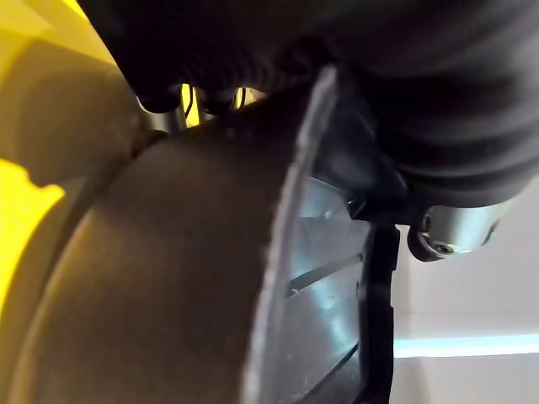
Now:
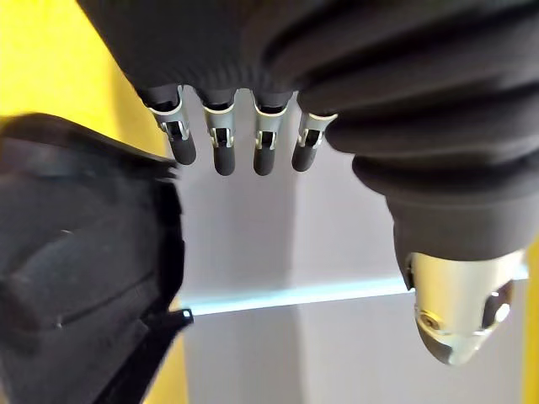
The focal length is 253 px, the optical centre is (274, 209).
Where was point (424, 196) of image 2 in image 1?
on the gripper
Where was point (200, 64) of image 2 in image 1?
on the gripper
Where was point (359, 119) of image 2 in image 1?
on the gripper
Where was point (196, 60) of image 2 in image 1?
on the gripper
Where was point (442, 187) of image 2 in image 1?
on the gripper
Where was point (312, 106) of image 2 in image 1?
on the gripper
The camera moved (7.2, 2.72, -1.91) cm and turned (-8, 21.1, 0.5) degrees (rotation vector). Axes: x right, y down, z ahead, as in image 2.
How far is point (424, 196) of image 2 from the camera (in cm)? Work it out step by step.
Same point in image 1: it moves with the camera, so can't triangulate
Depth ≈ 6.9 cm
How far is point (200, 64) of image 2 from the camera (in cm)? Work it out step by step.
Same point in image 1: it moves with the camera, so can't triangulate
Depth ≈ 6.3 cm
